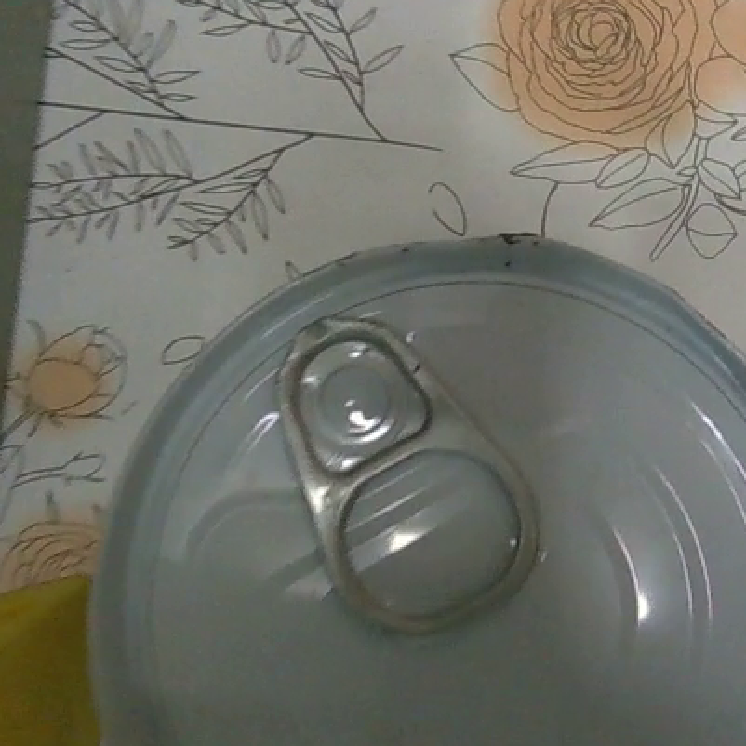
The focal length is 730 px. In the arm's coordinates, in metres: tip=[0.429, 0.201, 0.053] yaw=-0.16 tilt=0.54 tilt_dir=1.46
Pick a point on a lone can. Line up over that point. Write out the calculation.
Lone can: pixel (616, 503)
Spot straight below the gripper: (483, 609)
Error right in the picture ≈ 0.014 m
Error up in the picture ≈ 0.015 m
Picture right, in the arm's axes = (cos(yaw), sin(yaw)) = (cos(-0.16), sin(-0.16)) = (0.987, -0.159)
Picture up, in the arm's axes = (-sin(yaw), cos(yaw)) = (0.159, 0.987)
Move = error right * picture right + error up * picture up = 0.014 * (0.987, -0.159) + 0.015 * (0.159, 0.987) = (0.016, 0.013) m
Target = tip + move = (0.429, 0.201) + (0.016, 0.013) = (0.445, 0.214) m
Distance to move = sqrt(0.016^2 + 0.013^2) = 0.021 m
Already lined up (within 0.02 m)? 0.021 >= 0.02, so no
